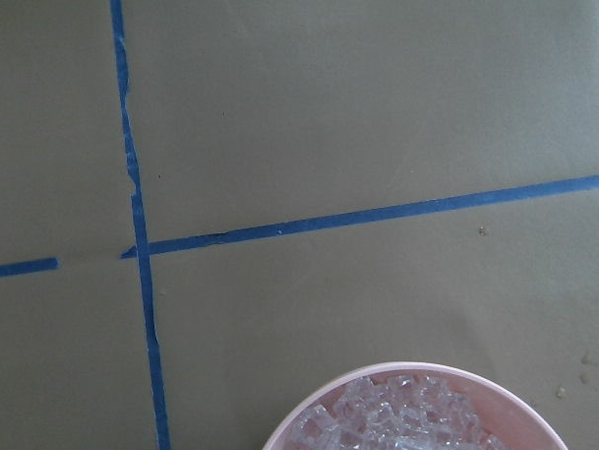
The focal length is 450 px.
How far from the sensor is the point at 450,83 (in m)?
0.371

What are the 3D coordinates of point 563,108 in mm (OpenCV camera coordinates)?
(212, -94, 365)

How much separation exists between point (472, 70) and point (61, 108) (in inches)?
13.54

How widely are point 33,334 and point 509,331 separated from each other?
0.382m

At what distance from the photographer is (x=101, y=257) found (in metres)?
0.374

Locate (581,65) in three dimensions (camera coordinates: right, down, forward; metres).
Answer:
(0.229, -0.129, 0.367)

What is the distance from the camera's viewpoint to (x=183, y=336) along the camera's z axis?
36.6cm

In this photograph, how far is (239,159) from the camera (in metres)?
0.375

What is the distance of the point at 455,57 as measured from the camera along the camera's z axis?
0.372 m

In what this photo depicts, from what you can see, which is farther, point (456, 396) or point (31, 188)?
point (31, 188)

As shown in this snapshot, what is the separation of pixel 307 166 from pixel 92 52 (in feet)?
0.682

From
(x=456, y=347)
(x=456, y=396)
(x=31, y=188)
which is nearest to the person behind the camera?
(x=456, y=396)

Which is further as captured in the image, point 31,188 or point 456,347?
point 31,188

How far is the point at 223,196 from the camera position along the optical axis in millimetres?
373

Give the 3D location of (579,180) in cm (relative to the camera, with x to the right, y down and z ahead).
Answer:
(22.3, -3.5, 36.1)

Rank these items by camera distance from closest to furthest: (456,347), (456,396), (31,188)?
(456,396) < (456,347) < (31,188)

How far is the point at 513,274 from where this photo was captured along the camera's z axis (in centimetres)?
35.8

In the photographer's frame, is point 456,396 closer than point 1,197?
Yes

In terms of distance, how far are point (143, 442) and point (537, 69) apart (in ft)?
1.433

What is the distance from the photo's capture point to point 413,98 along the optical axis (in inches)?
14.63

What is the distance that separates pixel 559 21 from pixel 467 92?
0.096 meters

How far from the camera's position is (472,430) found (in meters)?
0.312

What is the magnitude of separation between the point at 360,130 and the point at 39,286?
0.293 m
